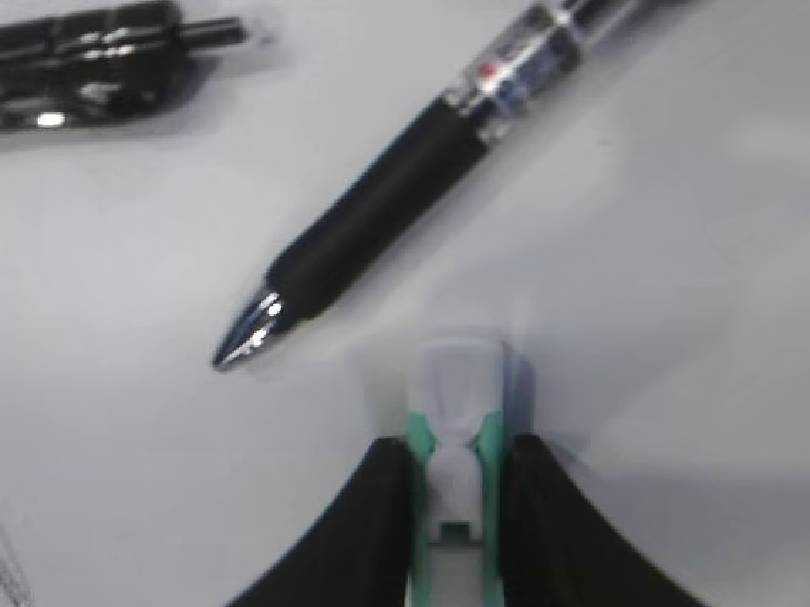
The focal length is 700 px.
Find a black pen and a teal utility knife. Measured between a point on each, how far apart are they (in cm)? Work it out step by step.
Black pen: at (544, 46), depth ≈ 10.0 cm
Teal utility knife: at (456, 422), depth ≈ 10.7 cm
Difference in the image plane ≈ 5.6 cm
Depth difference = 10.7 − 10.0 = 0.7 cm
Straight-line distance = √(difference in the image plane² + depth difference²) = √(5.6² + 0.7²) = 5.6 cm
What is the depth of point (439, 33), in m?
0.109
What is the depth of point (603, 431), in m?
0.121
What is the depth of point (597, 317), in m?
0.117
